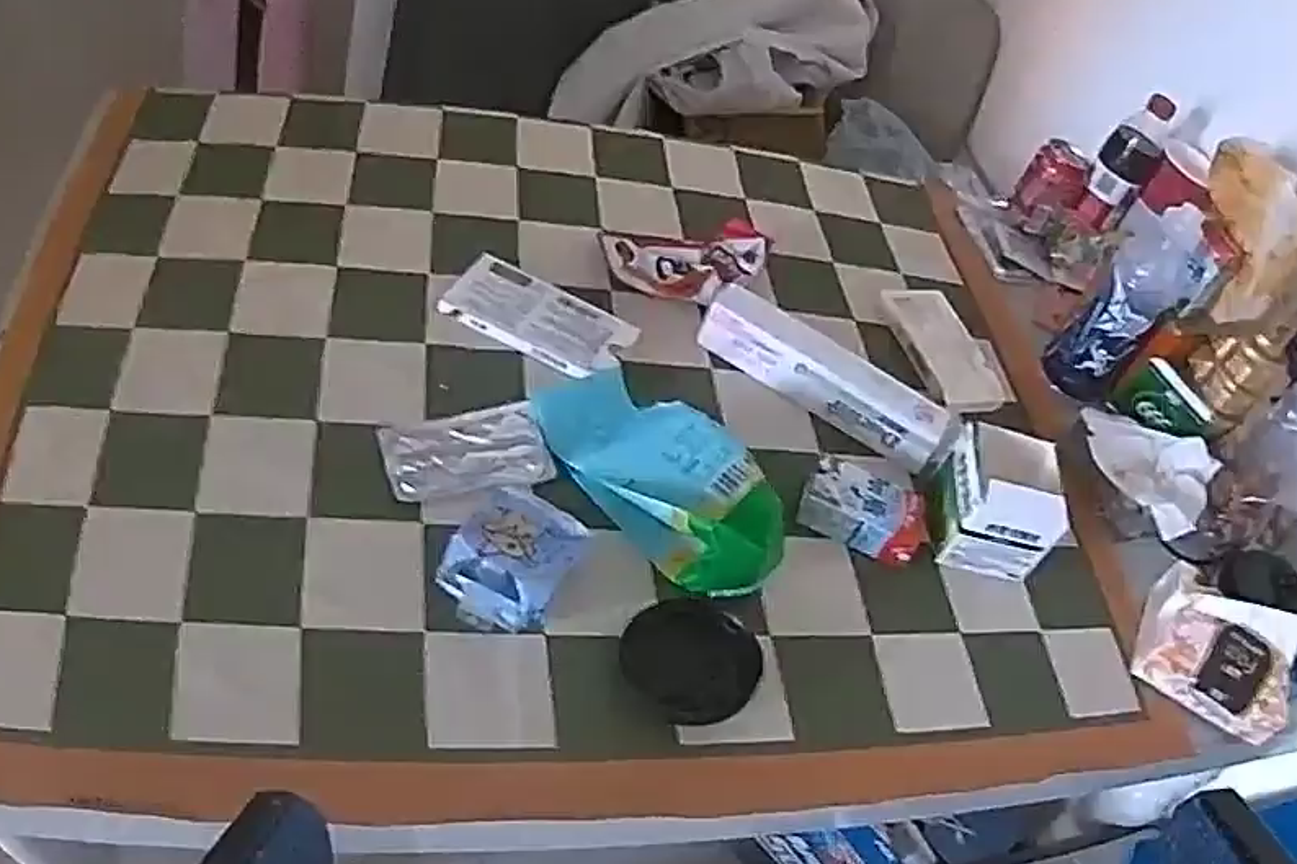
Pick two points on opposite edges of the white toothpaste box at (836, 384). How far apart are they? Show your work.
Real size: about 21.8 cm
Endpoints: (707, 309), (941, 446)
Size in the image = sqrt((941 - 707)^2 + (446 - 309)^2) = 271 px
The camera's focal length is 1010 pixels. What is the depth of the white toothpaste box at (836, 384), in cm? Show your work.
Distance = focal length * real size / size in the image = 1010 * 21.8 / 271 = 81.2 cm
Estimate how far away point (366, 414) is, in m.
0.669
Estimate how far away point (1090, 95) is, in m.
1.276
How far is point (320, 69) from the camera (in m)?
1.651
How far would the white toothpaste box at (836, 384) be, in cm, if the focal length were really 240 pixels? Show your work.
Distance = focal length * real size / size in the image = 240 * 21.8 / 271 = 19.3 cm
